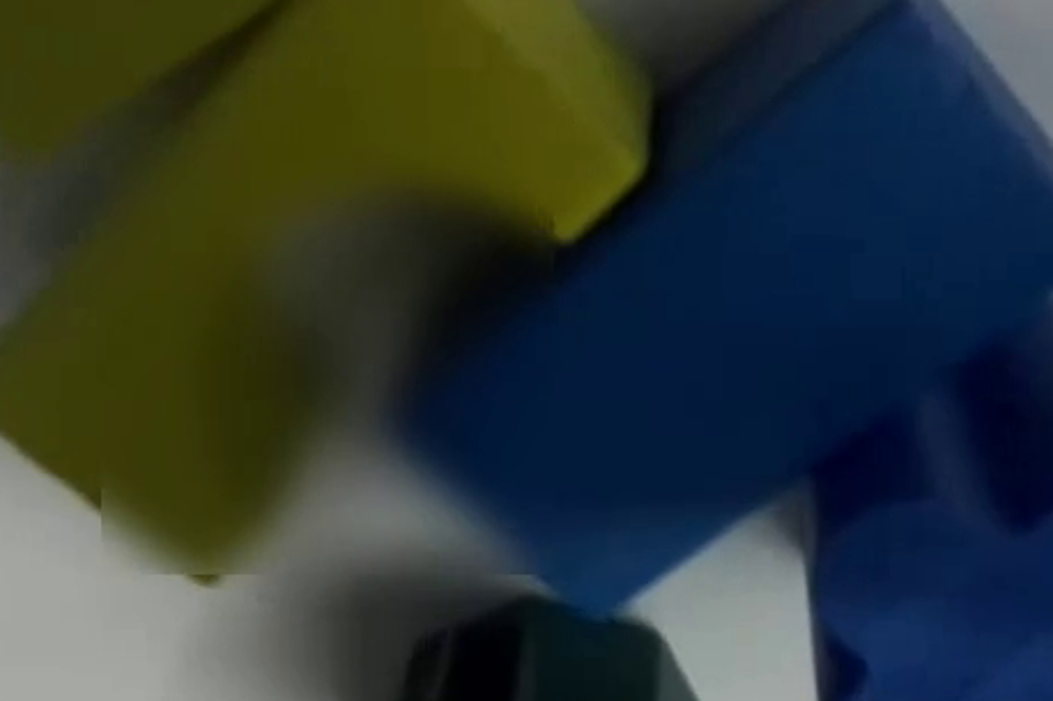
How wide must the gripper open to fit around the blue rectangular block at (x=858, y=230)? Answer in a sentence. For the blue rectangular block at (x=858, y=230), the width is 1.1 in.
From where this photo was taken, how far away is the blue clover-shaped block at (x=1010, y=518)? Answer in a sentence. Along the camera's viewing axis, the blue clover-shaped block at (x=1010, y=518) is 5.2 in out.
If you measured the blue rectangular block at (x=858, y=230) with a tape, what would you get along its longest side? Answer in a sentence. The longest visible dimension of the blue rectangular block at (x=858, y=230) is 2.2 in.
